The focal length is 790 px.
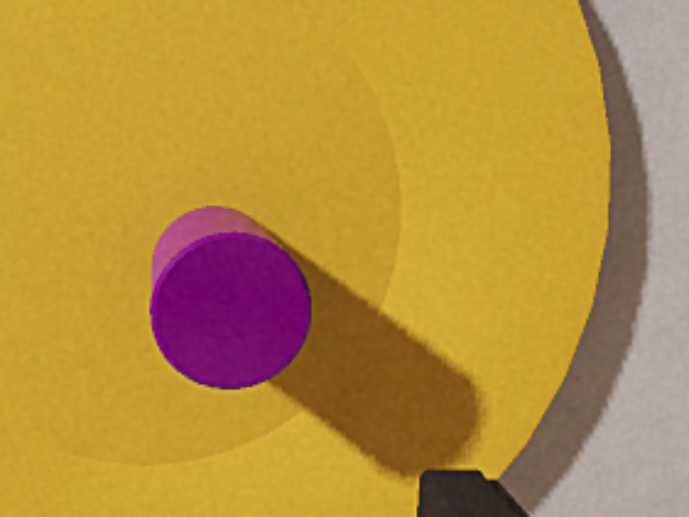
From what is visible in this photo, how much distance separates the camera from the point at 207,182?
0.231 meters

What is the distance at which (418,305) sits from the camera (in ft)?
0.822

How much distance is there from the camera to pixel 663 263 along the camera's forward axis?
0.274m

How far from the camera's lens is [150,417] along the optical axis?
0.240m

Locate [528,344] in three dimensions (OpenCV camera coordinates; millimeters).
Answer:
(53, 27, 252)

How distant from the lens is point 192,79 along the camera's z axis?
0.739ft

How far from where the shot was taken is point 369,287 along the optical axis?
0.249 m

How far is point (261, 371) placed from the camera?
0.612 feet

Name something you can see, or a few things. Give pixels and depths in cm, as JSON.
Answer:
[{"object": "cylinder", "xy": [226, 300], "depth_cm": 18.2}, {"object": "plate", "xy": [94, 82], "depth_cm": 21.9}]

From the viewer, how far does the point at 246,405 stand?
0.246 meters
